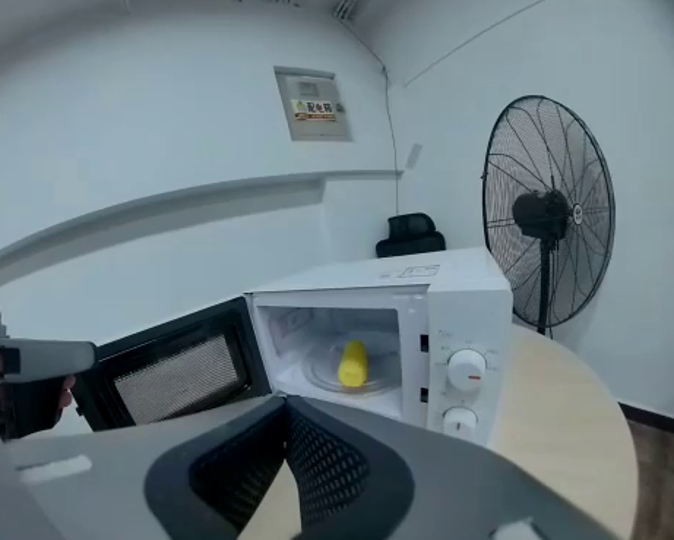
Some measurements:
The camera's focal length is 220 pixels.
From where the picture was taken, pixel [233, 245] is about 1132 millimetres away.
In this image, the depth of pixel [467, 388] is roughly 199 millimetres.
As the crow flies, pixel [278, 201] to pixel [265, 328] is 1014 millimetres.
